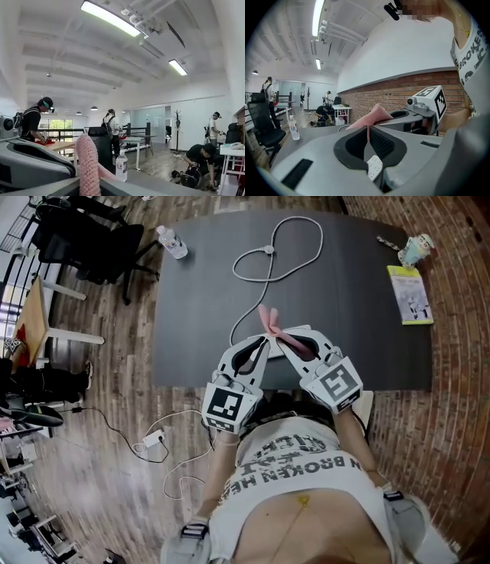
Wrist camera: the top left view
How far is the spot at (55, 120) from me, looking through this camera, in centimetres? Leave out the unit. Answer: 453.4
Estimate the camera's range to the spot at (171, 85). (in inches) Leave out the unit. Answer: 211.0
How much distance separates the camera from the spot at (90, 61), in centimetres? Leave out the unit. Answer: 425.0
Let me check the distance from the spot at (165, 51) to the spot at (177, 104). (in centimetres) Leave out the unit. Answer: 291.1
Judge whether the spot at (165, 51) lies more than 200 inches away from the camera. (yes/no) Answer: no
